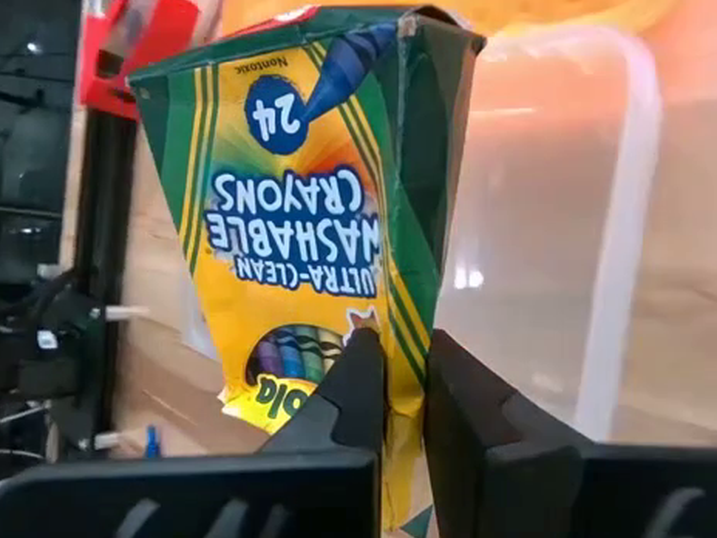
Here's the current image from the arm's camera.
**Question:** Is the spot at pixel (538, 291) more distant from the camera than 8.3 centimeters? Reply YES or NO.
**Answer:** YES

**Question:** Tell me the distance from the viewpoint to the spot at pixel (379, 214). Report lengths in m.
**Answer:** 0.096 meters

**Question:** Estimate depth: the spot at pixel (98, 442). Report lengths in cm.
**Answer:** 40.3 centimeters

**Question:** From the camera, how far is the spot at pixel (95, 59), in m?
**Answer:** 0.329 meters

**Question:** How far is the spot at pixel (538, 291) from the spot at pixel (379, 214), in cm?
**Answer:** 9.0 centimeters

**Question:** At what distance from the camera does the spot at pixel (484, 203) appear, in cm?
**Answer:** 18.0 centimeters

